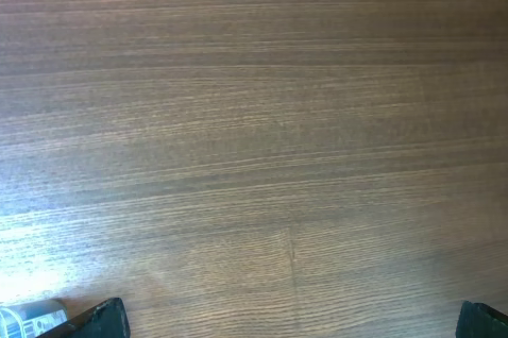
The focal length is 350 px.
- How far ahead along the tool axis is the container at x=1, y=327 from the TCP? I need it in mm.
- 96 mm
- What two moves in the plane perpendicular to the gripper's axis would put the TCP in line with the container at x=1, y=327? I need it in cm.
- Left 20.1 cm; down 10.8 cm
